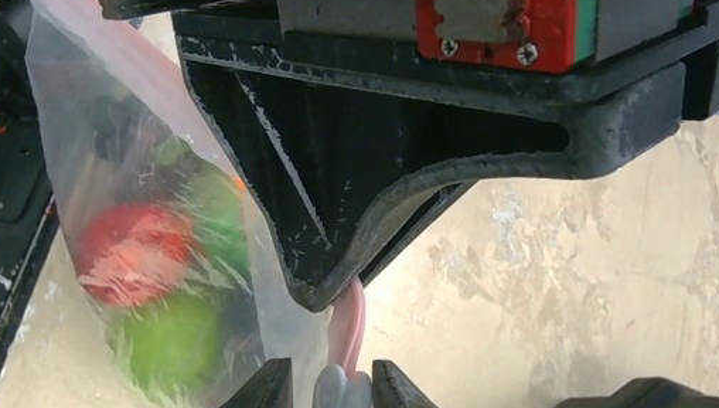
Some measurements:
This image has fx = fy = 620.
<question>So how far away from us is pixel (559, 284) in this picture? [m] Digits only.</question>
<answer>0.58</answer>
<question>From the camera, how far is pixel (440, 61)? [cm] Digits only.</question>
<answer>7</answer>
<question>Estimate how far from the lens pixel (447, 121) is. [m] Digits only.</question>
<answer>0.09</answer>
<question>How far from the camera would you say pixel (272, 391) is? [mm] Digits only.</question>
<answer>110</answer>
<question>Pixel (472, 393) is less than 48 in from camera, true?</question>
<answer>Yes.</answer>
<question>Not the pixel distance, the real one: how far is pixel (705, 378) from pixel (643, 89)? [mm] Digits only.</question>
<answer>664</answer>
